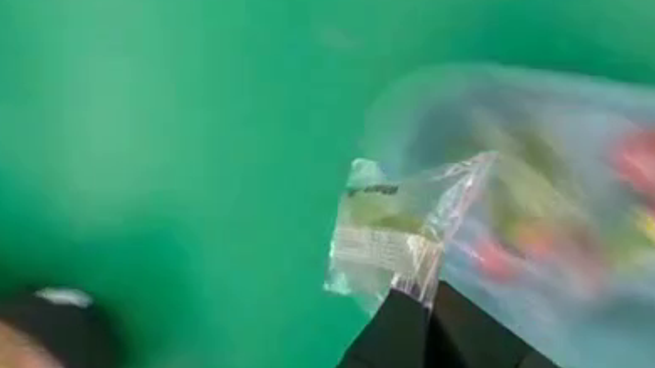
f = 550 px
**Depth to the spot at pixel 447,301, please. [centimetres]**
It's about 9.0 cm away.

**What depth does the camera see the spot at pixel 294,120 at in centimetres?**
Maybe 25.7 cm.

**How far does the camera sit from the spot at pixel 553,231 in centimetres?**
About 21.4 cm.

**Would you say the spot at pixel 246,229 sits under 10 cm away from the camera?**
No

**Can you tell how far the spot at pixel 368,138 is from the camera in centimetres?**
Looks like 24.8 cm.

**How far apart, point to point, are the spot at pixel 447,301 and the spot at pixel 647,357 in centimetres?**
My estimate is 16.6 cm.

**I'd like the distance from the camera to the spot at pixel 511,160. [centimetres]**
It's roughly 22.0 cm from the lens.

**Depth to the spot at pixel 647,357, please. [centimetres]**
Depth: 20.6 cm.

